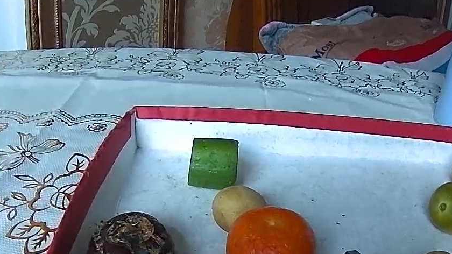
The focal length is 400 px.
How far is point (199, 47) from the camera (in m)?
1.18
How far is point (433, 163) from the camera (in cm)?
32.1
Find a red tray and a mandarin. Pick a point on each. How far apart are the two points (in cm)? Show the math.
Red tray: at (74, 202), depth ≈ 19.0 cm
Mandarin: at (269, 247), depth ≈ 18.3 cm
Offset in the image plane ≈ 9.9 cm
Depth offset = 19.0 - 18.3 = 0.7 cm
Straight-line distance = √(offset in the image plane² + depth offset²) = √(9.9² + 0.7²) = 9.9 cm
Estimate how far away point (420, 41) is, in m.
1.42
